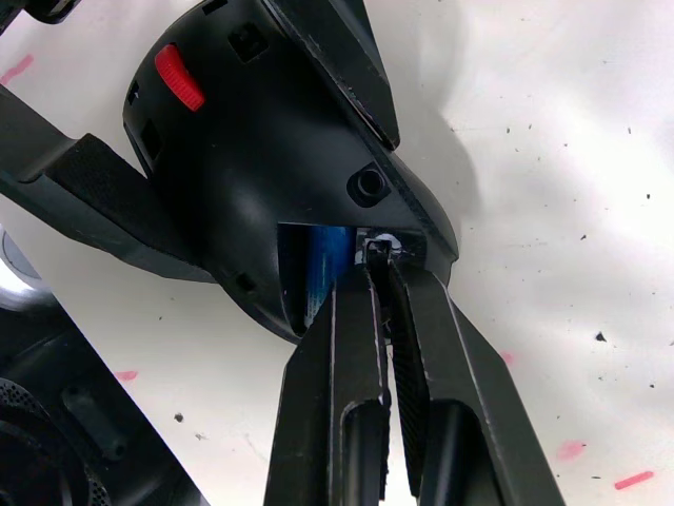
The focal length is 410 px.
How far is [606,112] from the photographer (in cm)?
10.7

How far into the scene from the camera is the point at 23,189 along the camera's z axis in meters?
0.083

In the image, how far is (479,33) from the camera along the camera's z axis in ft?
0.360

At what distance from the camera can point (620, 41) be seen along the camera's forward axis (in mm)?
103

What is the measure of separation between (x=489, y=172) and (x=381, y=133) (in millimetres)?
39

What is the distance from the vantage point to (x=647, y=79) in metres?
0.104

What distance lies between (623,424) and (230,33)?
15.6 cm

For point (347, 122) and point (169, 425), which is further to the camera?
point (169, 425)

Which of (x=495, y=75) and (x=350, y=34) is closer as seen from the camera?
(x=350, y=34)

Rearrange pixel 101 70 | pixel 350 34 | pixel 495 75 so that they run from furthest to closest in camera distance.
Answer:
1. pixel 101 70
2. pixel 495 75
3. pixel 350 34

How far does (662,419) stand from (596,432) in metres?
0.019

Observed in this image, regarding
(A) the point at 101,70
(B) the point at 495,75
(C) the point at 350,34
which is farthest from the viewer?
(A) the point at 101,70

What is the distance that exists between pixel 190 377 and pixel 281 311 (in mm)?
68

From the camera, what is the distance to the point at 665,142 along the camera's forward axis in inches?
4.17

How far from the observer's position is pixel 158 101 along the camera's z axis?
0.105 meters

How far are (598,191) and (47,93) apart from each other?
0.576ft

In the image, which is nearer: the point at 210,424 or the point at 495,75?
the point at 495,75

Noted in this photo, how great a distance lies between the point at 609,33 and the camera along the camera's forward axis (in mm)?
103

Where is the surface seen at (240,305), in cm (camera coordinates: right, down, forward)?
(-2.5, 1.5, 11.0)

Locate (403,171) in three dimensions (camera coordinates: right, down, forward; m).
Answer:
(0.016, -0.018, 0.097)

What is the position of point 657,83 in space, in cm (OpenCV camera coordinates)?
(8.3, -4.2, 10.3)

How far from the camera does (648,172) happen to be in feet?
0.354

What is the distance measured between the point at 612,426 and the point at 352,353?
10.8cm
